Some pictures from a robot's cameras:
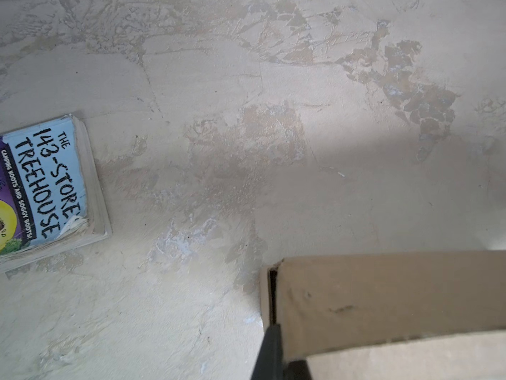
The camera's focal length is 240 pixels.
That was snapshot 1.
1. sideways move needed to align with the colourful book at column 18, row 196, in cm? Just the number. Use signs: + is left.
25.0
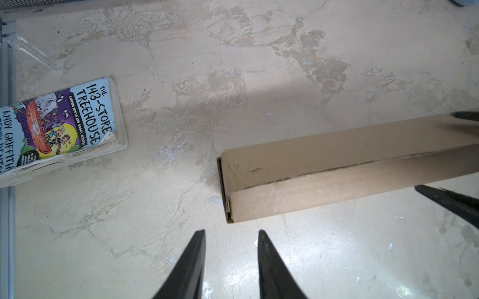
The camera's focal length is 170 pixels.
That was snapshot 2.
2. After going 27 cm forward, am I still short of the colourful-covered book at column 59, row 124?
nope
